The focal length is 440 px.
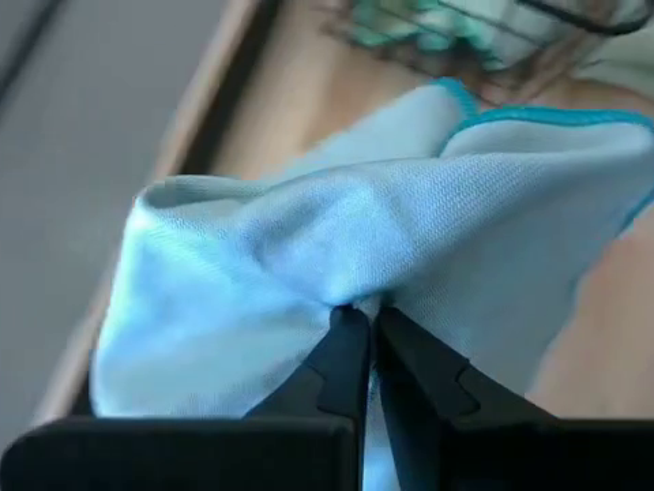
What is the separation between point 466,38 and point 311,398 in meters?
0.31

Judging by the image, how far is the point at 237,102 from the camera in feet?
1.10

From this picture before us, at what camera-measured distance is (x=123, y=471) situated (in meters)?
0.04

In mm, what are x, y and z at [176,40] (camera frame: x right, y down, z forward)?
(-142, -194, 418)

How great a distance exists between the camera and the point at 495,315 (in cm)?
12.3

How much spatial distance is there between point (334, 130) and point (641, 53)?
216 millimetres

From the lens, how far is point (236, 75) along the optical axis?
33.7cm

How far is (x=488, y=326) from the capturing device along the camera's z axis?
123mm

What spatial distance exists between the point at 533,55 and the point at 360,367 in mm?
343

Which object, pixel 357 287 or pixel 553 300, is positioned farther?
pixel 553 300

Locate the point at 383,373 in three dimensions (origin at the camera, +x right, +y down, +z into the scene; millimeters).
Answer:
(12, 26, 91)

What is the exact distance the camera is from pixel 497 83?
329 millimetres

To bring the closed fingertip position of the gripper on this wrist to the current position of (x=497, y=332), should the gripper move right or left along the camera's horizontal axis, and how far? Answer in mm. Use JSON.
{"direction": "right", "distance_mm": 38}

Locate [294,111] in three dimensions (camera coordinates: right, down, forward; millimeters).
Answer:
(-24, -102, 337)

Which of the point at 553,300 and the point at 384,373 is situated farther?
the point at 553,300

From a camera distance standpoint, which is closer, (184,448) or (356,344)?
(184,448)

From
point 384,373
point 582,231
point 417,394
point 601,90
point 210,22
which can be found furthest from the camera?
point 210,22

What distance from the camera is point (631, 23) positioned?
218mm

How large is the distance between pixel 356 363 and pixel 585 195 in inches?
3.17

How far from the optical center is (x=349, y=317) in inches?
3.87

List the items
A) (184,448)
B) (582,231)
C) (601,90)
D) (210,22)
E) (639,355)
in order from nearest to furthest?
(184,448) → (582,231) → (639,355) → (601,90) → (210,22)

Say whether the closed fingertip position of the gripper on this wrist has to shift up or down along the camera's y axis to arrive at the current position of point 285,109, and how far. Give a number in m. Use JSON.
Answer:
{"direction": "up", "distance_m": 0.123}

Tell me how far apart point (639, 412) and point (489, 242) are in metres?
0.25

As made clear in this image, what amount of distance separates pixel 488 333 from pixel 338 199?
5.8cm

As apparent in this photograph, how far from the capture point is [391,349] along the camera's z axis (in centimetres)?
8.4

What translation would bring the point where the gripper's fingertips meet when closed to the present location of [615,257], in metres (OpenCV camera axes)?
(0.185, -0.012, 0.188)

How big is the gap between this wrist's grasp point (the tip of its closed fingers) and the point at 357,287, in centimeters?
1.2
